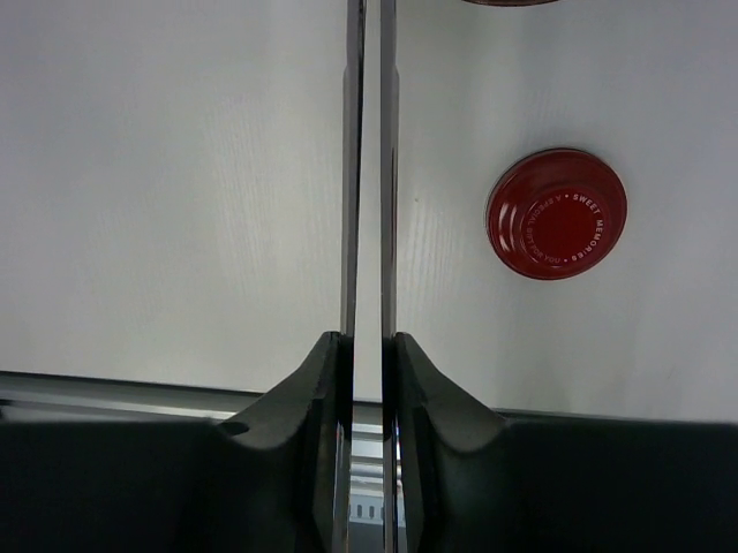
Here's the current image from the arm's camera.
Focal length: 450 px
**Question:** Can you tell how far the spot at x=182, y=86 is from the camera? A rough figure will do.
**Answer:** 28cm

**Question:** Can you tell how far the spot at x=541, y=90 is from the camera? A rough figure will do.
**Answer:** 26cm

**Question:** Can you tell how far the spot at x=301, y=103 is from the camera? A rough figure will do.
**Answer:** 28cm

